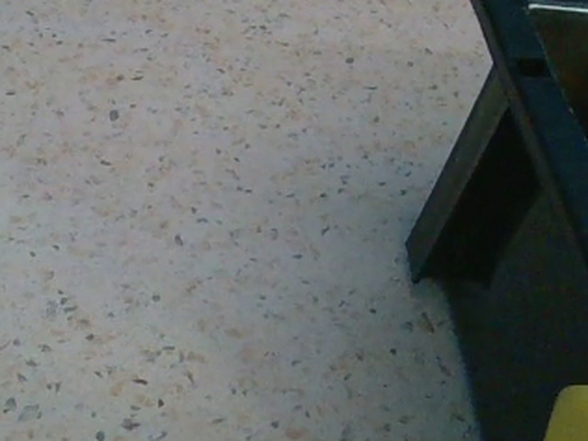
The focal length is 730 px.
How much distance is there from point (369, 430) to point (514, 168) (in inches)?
2.88

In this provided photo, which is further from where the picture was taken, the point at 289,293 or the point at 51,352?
the point at 289,293

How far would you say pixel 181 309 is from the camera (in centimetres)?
20.1

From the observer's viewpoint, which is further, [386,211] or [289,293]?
[386,211]

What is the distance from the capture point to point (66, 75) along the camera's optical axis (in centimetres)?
25.3

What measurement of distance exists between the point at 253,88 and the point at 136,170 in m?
0.059

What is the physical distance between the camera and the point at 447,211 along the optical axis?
0.649 feet

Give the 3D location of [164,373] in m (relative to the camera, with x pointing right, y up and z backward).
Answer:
(-0.034, -0.039, -0.189)

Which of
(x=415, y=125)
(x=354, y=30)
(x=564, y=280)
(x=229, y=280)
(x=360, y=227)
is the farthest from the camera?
(x=354, y=30)

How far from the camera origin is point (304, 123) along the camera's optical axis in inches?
10.09

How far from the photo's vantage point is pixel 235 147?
0.800ft

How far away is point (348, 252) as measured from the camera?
224 millimetres

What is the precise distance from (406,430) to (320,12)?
0.582 feet

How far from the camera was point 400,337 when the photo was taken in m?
0.209

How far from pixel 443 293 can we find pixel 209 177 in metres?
0.079

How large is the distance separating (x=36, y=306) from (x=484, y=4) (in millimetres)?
140

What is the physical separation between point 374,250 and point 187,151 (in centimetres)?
6.8

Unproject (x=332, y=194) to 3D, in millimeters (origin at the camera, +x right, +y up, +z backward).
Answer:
(12, 9, -237)

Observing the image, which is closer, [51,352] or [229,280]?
[51,352]

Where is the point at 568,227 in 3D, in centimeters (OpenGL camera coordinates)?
(4.8, -0.1, -13.9)

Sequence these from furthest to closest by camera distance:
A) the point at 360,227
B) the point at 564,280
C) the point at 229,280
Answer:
the point at 360,227 > the point at 229,280 > the point at 564,280

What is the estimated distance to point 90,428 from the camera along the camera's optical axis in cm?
17.6

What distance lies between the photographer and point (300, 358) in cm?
19.9
